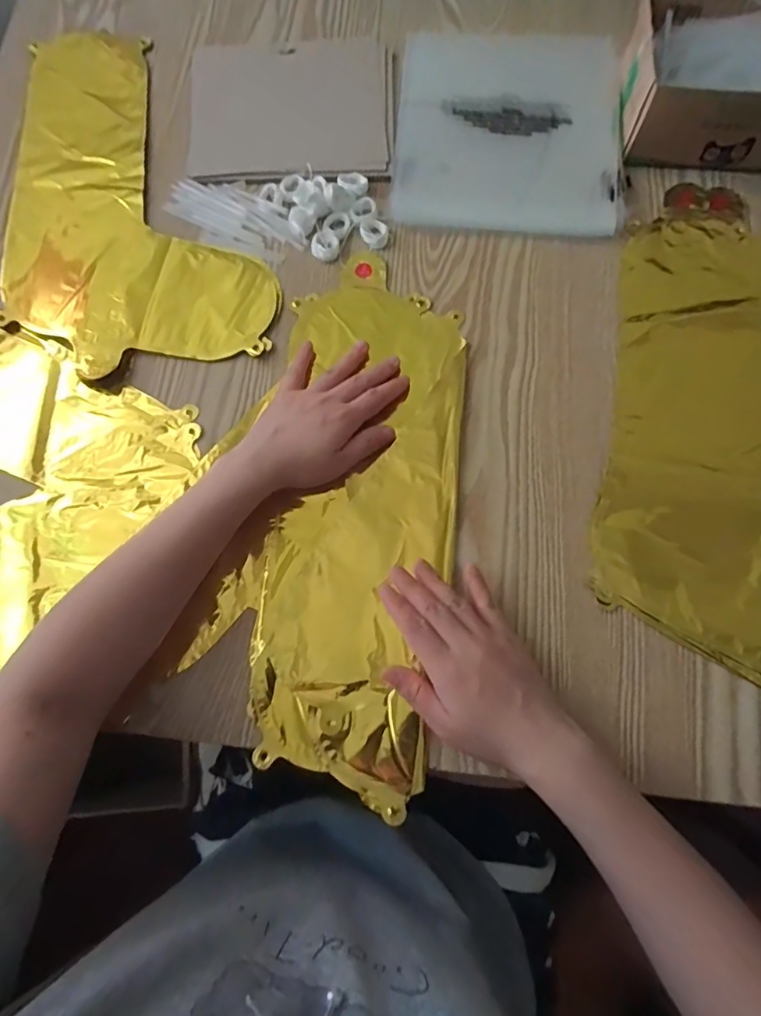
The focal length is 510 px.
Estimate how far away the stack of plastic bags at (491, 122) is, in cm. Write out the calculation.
Opposite edges: (395, 137), (619, 137)
Real size ≈ 21.4 cm
Apparent size = 619 - 395 = 224 px
Distance from the camera = focal length × real size / apparent size = 510 × 21.4 / 224 = 48.7 cm
